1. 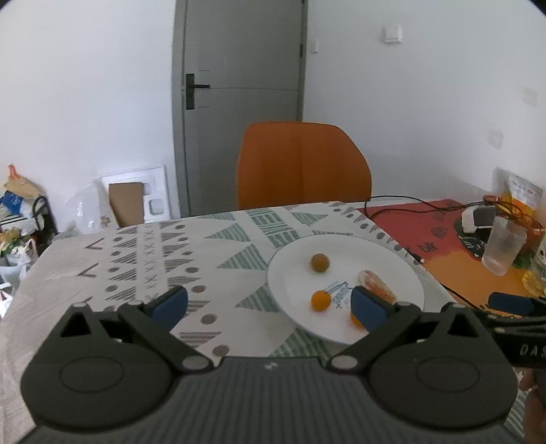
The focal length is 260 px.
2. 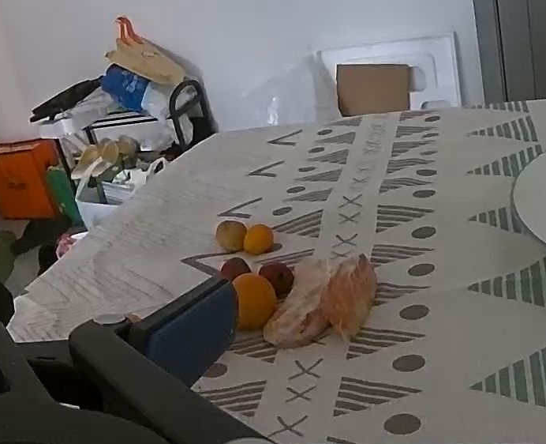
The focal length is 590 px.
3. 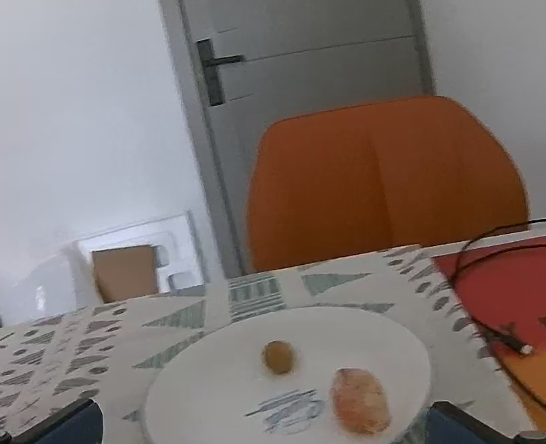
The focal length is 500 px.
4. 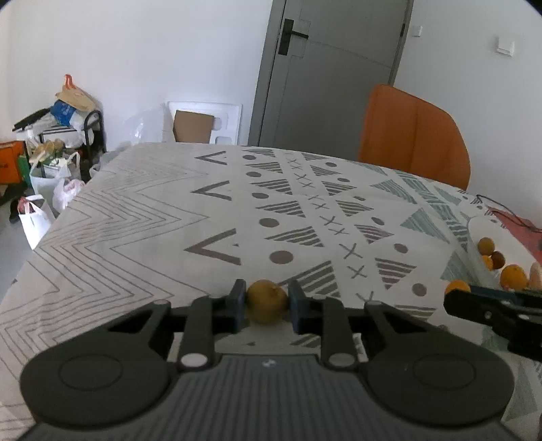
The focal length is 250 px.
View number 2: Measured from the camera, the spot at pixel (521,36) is 165.5 cm away.
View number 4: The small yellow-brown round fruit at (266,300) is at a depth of 13.4 cm.
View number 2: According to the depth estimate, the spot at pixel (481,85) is 179.2 cm from the camera.
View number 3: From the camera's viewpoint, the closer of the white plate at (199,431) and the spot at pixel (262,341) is the white plate at (199,431).
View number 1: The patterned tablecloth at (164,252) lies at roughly 39.3 cm from the camera.
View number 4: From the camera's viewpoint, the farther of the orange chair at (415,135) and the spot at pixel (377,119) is the orange chair at (415,135).
